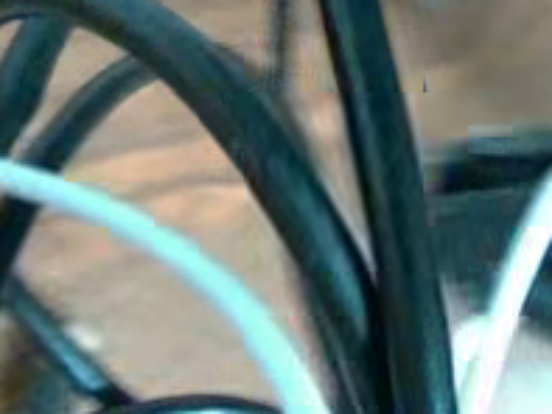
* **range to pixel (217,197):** 12.2 inches
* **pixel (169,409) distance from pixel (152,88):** 4.0 inches
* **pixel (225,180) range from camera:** 12.4 inches
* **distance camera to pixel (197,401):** 11.2 inches
